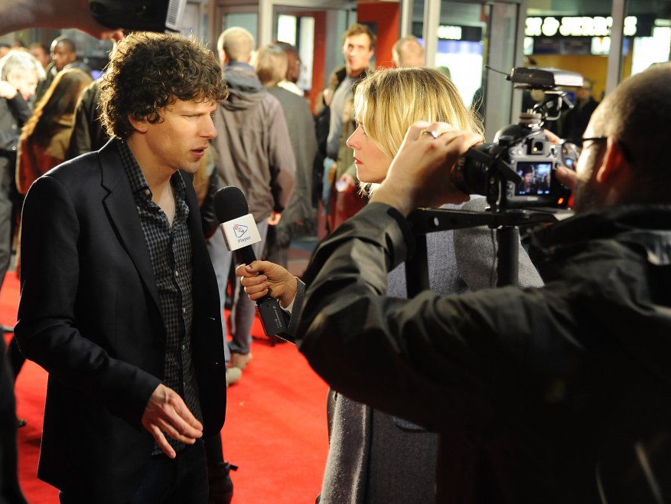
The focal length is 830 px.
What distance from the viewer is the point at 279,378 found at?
207 inches

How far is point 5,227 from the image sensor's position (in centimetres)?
583

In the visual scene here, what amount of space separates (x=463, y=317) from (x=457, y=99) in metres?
1.19

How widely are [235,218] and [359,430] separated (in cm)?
77

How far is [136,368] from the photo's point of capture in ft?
6.40

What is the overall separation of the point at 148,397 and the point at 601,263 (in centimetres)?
120

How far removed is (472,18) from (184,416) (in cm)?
728

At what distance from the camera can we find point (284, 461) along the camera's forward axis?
4.04 metres

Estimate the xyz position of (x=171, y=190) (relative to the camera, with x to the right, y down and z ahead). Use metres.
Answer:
(-0.46, -0.17, 2.35)

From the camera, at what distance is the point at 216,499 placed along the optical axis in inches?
134

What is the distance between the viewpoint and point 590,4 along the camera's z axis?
8.91 m

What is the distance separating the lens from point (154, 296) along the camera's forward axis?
2.08 meters

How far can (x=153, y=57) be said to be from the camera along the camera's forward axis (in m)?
2.22

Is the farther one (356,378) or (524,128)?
(524,128)

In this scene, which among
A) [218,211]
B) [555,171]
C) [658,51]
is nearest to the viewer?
[555,171]

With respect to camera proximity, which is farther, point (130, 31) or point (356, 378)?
point (130, 31)

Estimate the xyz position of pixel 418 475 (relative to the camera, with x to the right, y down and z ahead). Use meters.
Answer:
(0.18, 0.49, 1.83)

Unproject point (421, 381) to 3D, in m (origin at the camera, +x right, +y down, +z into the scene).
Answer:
(0.11, 0.17, 1.08)

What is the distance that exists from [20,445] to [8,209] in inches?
92.3

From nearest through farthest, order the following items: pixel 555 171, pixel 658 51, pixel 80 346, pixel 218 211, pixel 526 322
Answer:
pixel 526 322, pixel 555 171, pixel 80 346, pixel 218 211, pixel 658 51

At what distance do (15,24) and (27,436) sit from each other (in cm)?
270

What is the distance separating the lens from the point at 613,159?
114cm

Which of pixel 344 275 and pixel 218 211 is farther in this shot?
pixel 218 211
